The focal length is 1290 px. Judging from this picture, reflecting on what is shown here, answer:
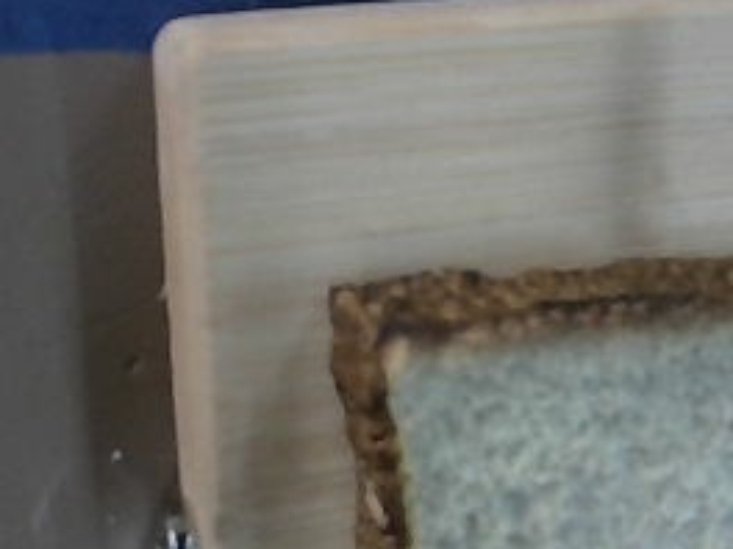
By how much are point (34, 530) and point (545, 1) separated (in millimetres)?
94

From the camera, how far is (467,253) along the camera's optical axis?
0.162 meters

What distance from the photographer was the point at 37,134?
0.154 metres

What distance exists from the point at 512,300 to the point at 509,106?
0.079 ft

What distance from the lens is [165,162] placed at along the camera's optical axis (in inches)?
6.12

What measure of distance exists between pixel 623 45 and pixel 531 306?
0.036 m

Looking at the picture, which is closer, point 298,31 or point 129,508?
point 298,31

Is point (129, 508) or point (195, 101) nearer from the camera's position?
point (195, 101)

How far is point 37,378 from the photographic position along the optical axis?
0.162 m

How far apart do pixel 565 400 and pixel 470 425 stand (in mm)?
12

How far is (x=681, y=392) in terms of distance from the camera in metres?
0.162

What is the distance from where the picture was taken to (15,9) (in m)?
0.150

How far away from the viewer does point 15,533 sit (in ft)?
0.549

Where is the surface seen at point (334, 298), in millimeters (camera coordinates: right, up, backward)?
(-4, -3, -156)

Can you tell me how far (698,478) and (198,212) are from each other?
73 mm

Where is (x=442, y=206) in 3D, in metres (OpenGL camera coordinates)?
(0.009, 0.008, -0.160)

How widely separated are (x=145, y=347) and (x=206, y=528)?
24mm

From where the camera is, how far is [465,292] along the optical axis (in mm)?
158

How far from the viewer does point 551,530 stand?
0.538 ft

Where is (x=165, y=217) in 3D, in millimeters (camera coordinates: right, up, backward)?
(-25, 7, -159)
